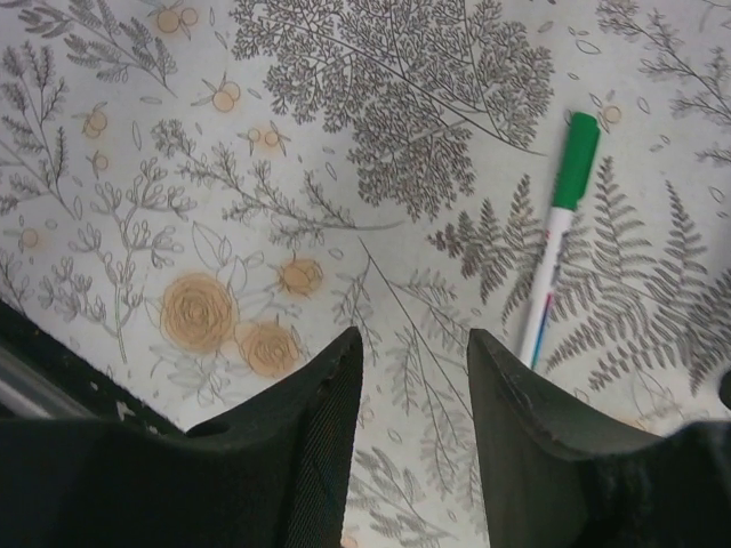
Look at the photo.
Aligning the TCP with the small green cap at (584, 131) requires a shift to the right.
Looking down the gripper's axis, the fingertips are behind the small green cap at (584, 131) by 10.3 cm.
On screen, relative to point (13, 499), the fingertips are higher.
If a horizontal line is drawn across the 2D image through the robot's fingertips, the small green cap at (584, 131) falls above it.
